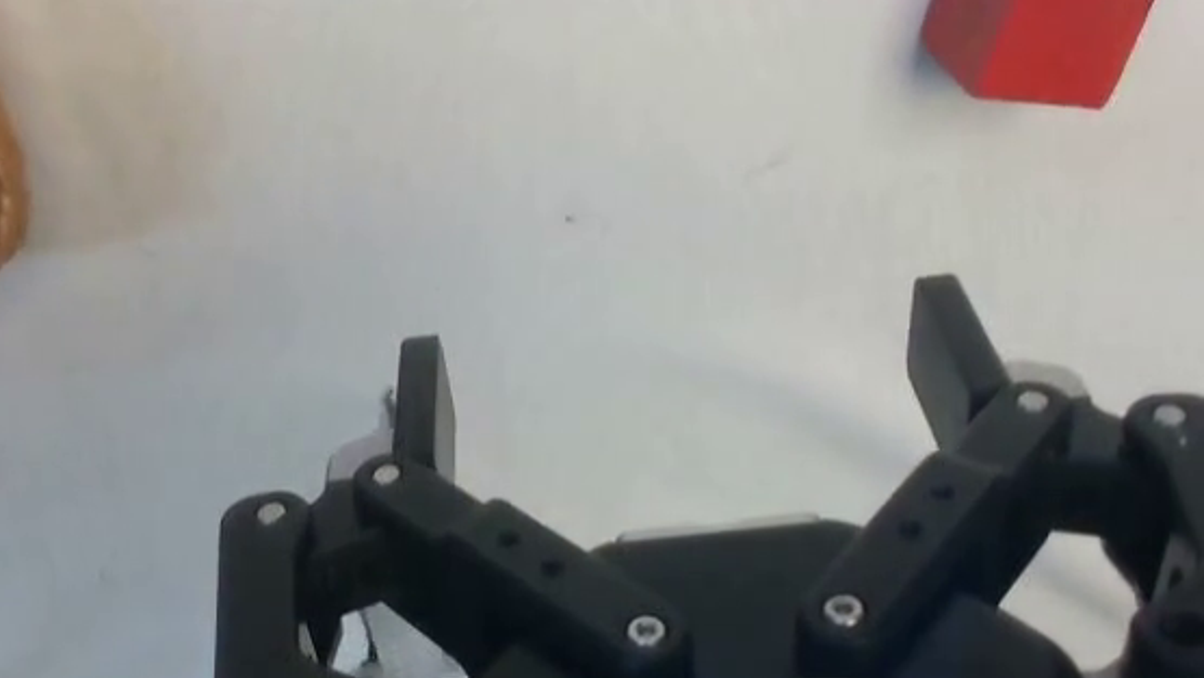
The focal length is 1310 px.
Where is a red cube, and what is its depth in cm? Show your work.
Position in the image: (1018, 42)
Edge pixels: (925, 45), (1133, 45)
Span in the image = 1133 − 925 = 208 px
Physical span ≈ 6.6 cm
Distance from the camera = focal length × physical span ÷ span in the image = 1310 × 6.6 ÷ 208 = 41.6 cm
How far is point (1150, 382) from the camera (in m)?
0.580
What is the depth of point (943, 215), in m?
0.510
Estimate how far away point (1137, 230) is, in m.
0.528
